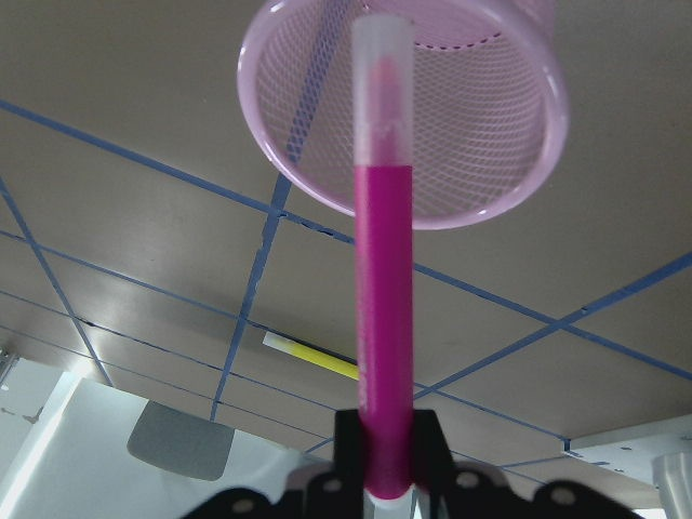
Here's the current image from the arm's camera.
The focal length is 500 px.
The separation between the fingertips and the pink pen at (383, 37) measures 12.0 cm.
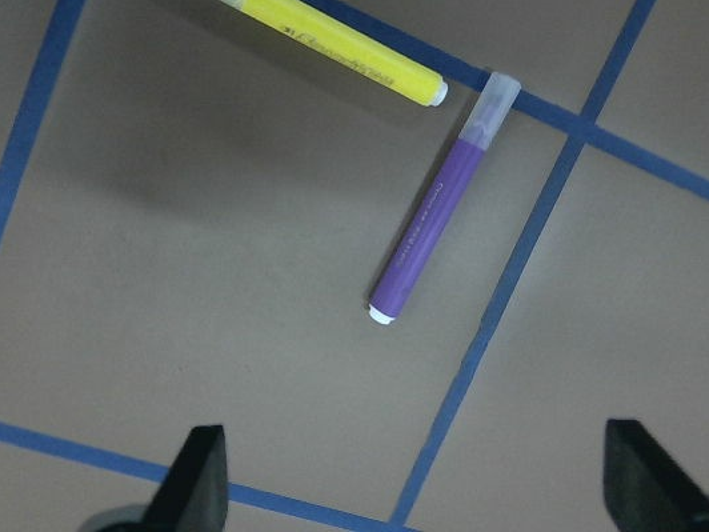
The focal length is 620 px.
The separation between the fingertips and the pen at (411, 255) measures 12.6 cm.
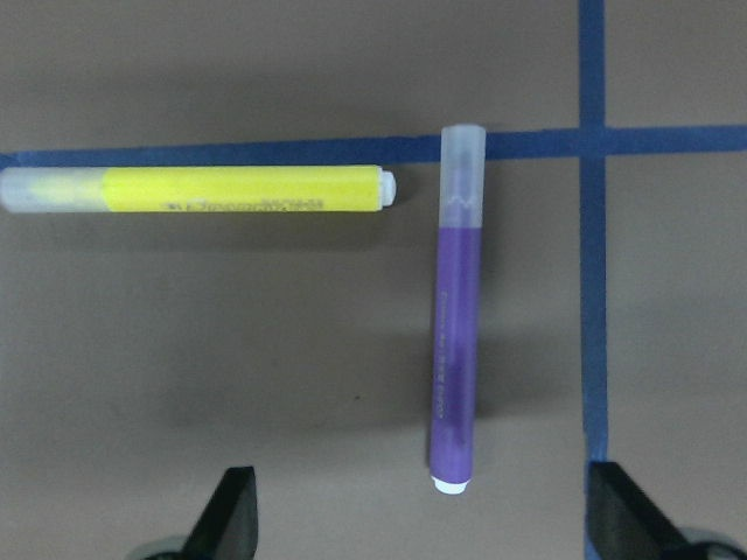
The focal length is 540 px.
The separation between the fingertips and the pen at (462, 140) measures 10.9 cm.
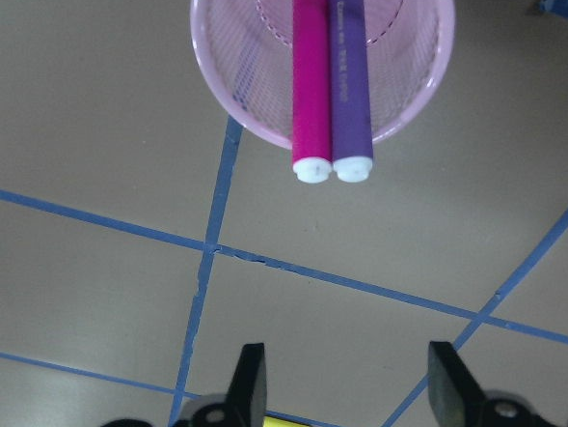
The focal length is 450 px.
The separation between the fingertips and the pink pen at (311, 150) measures 7.8 cm.
